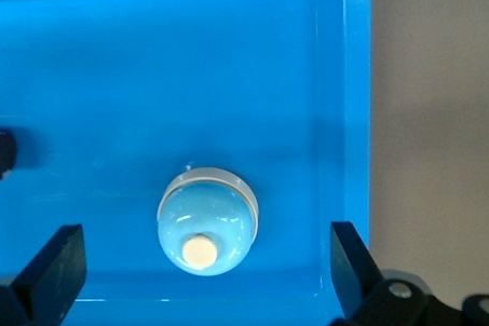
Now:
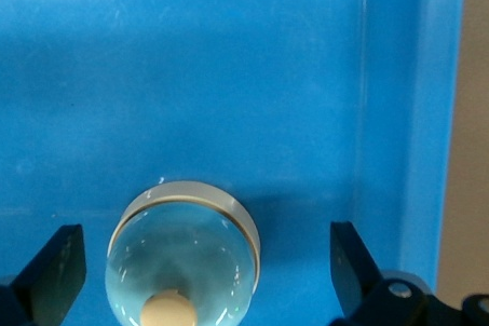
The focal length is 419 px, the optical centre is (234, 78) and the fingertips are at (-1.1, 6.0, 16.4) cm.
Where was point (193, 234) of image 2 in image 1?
[212, 201]
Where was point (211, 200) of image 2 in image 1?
[223, 179]
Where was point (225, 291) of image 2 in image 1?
[234, 237]
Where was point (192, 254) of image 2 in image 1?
[212, 213]
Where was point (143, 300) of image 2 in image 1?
[183, 244]
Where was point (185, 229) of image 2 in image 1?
[207, 199]
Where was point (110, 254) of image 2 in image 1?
[159, 217]
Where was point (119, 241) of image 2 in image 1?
[164, 208]
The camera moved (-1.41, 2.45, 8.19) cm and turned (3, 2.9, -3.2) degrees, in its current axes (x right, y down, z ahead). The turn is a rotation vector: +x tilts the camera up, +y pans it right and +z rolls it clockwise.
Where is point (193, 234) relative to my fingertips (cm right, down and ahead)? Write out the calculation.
In image 1: (212, 201)
Lens distortion: small
Without the rotation = (212, 201) rotated by (-3, -2.9, 3.2) degrees = (182, 224)
Shift in x = 182 − 193 = -11 px
Pixels from centre = 182 − 234 = -52 px
Depth = (focal length × move right − pixels from centre × move ahead) / shift = (419 × (-1.41) − (-52) × 8.19) / (-11) = (-590.79 − (-425.88)) / (-11) = -164.91 / (-11) = 15.0 cm
Right of the camera = (x − centre x) × depth / focal length = (193 − 234) × 15.0 / 419 = -1.5 cm
Down from the camera = (y − centre y) × depth / focal length = (234 − 78) × 15.0 / 419 = 5.6 cm
From the fingertips = (right, down, depth) − fingertips = (-1.5, 5.6, 15.0) − (-1.1, 6.0, 16.4) = (-0.4, -0.4, -1.4) cm
Between the fingers? yes
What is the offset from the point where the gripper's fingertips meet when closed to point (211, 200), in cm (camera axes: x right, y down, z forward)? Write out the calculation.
In image 1: (223, 179)
Lens distortion: small
Without the rotation = (223, 179) rotated by (-3, -2.9, 3.2) degrees = (195, 201)
Shift in x = 195 − 211 = -16 px
Pixels from centre = 195 − 234 = -39 px
Depth = (focal length × move right − pixels from centre × move ahead) / shift = (419 × (-1.41) − (-39) × 8.19) / (-16) = (-590.79 − (-319.41)) / (-16) = -271.38 / (-16) = 17.0 cm
Right of the camera = (x − centre x) × depth / focal length = (211 − 234) × 17.0 / 419 = -0.9 cm
Down from the camera = (y − centre y) × depth / focal length = (200 − 78) × 17.0 / 419 = 4.9 cm
From the fingertips = (right, down, depth) − fingertips = (-0.9, 4.9, 17.0) − (-1.1, 6.0, 16.4) = (0.2, -1.1, 0.6) cm
Between the fingers? maybe
